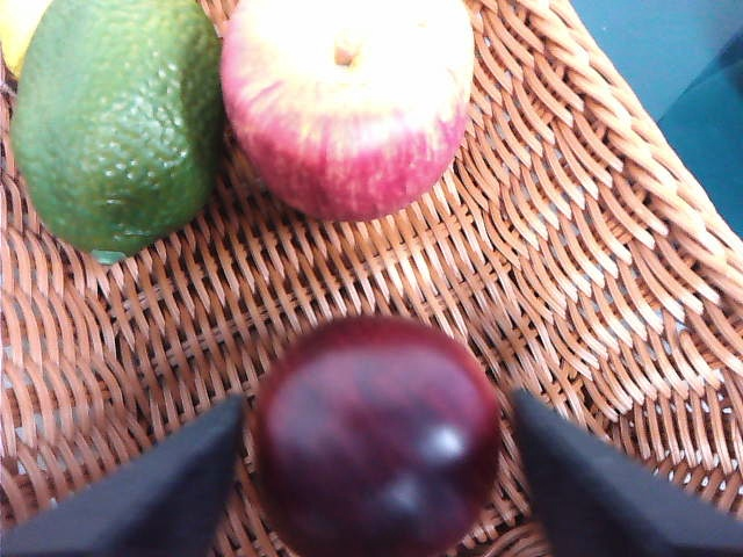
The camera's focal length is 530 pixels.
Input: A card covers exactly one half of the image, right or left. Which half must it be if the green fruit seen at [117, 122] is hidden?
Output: Left
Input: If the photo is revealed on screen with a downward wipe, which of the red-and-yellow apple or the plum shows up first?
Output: The red-and-yellow apple
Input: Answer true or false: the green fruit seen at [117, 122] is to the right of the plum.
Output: False
